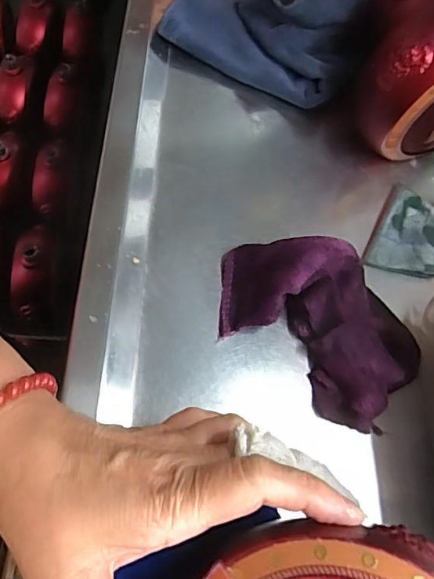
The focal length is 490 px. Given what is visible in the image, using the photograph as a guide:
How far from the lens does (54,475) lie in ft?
0.63

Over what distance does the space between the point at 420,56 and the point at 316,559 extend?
30.2 centimetres

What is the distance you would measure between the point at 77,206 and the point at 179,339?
411 millimetres

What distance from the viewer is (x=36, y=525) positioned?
18.4 cm

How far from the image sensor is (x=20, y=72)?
741 mm

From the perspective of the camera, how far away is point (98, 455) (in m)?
0.20

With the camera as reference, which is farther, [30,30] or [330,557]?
[30,30]

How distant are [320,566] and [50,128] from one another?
2.378ft

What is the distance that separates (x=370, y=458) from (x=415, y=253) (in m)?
0.16

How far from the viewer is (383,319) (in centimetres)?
36.0

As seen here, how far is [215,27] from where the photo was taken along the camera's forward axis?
1.454ft

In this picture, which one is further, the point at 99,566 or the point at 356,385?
the point at 356,385

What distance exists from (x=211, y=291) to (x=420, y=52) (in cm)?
20.6

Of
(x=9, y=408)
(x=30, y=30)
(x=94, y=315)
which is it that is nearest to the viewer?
(x=9, y=408)

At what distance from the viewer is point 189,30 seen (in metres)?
0.43

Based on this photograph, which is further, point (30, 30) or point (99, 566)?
point (30, 30)

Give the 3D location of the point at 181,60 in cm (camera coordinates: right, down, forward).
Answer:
(-3.4, -20.9, 43.3)

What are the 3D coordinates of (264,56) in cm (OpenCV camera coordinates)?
(4.0, -21.0, 43.8)

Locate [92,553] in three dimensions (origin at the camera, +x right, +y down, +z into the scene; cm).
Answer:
(-4.8, 10.0, 18.6)

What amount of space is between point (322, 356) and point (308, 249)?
0.07 metres

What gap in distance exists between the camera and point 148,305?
1.096 feet

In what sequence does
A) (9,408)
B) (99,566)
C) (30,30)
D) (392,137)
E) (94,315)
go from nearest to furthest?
(99,566) < (9,408) < (94,315) < (392,137) < (30,30)

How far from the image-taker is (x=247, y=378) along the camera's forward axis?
332 millimetres
